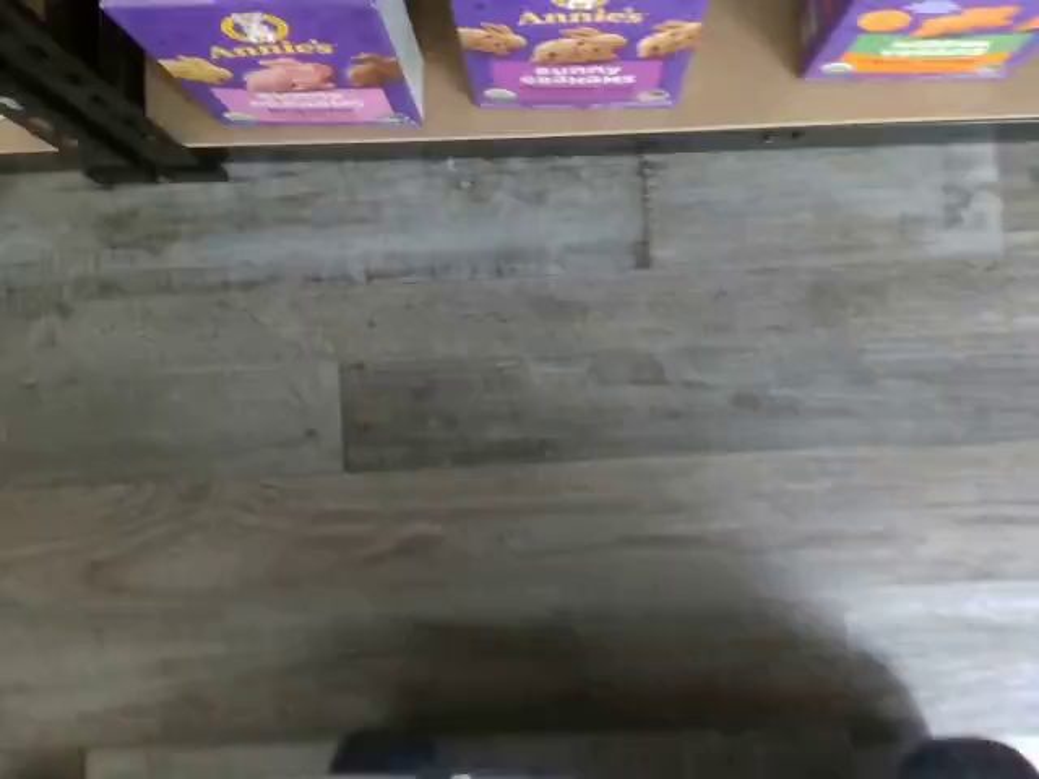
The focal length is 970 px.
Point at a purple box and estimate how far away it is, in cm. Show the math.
Pixel: (536, 52)
Edges: (465, 54), (692, 54)
Size in the image = 692 − 465 = 227 px
Physical size ≈ 13.6 cm
Depth = focal length × physical size / size in the image = 970 × 13.6 / 227 = 58.1 cm
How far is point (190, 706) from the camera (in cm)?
73.6
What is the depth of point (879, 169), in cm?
74.4
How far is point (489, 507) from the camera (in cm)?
73.6
